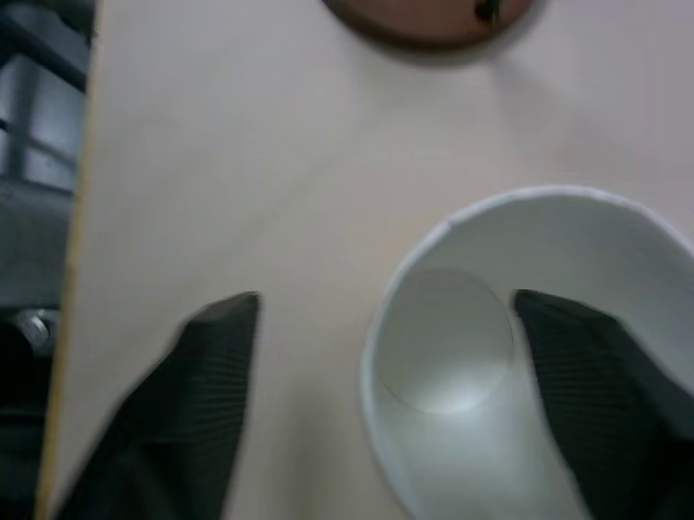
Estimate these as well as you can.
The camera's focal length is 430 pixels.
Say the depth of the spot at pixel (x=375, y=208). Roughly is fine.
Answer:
17 centimetres from the camera.
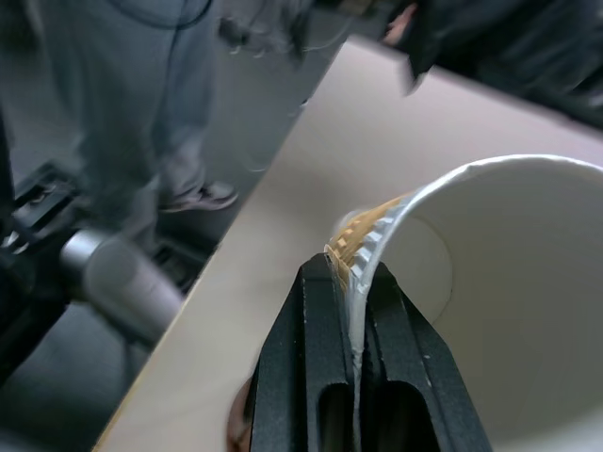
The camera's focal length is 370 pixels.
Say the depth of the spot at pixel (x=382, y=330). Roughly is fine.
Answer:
6 centimetres from the camera.
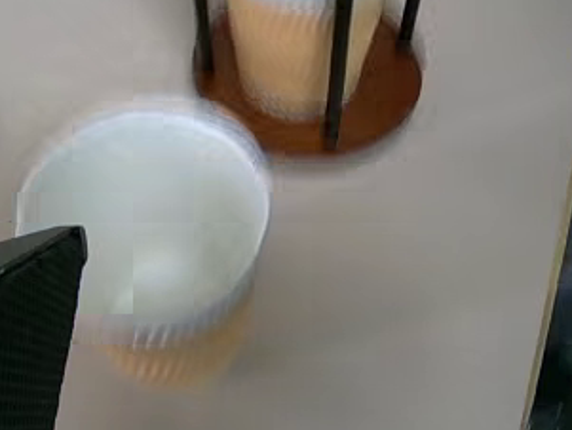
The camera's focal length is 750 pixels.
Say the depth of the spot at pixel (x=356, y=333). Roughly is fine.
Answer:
29 centimetres from the camera.
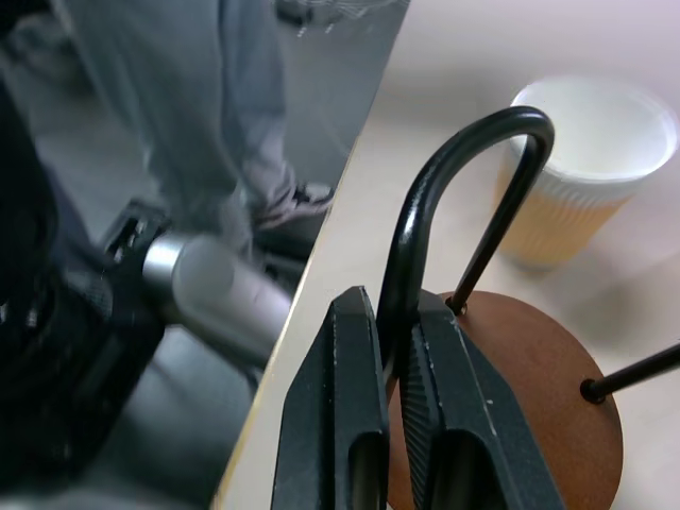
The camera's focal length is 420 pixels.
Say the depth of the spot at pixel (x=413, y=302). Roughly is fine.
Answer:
8 centimetres from the camera.
